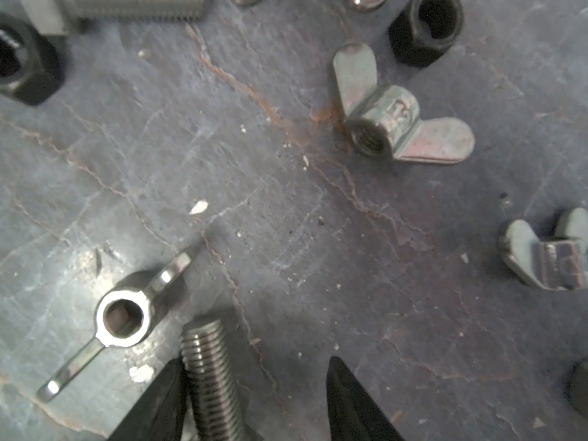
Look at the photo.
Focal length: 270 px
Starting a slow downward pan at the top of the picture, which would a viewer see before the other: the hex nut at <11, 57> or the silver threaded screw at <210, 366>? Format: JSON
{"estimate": "the hex nut"}
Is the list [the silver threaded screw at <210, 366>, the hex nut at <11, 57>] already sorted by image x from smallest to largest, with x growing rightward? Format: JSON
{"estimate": "no"}
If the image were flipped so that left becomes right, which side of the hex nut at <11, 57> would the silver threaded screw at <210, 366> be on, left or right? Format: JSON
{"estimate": "left"}
